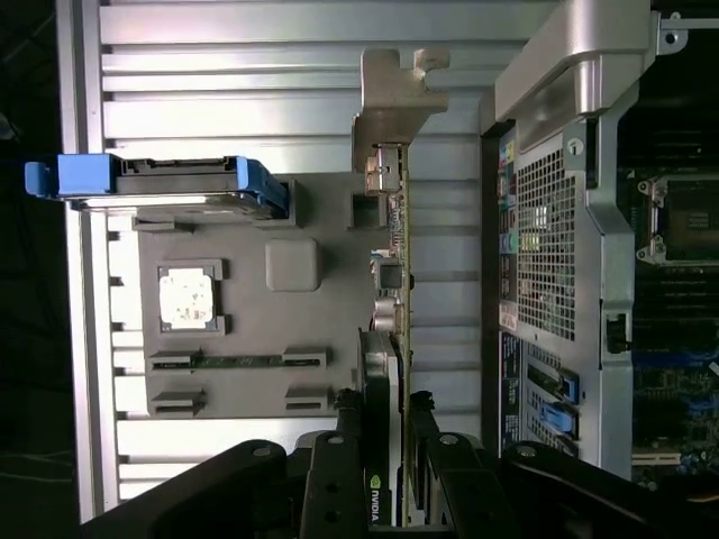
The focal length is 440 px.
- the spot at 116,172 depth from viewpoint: 22.7 cm
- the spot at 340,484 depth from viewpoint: 8.8 cm
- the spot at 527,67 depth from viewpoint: 26.5 cm
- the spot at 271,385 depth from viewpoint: 38.4 cm
